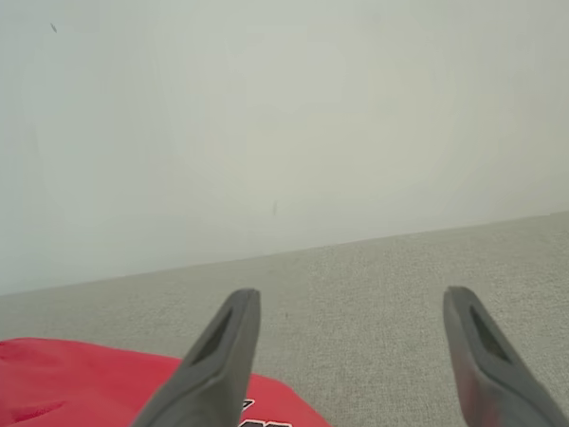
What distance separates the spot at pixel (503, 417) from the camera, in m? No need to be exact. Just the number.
0.07
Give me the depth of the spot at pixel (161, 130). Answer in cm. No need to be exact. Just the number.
58
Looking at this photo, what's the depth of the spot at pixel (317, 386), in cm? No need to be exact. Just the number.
25
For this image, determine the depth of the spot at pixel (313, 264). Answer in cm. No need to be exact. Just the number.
40
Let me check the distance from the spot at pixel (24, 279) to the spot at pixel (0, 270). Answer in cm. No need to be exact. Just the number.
3
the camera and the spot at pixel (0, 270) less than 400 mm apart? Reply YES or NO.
NO.
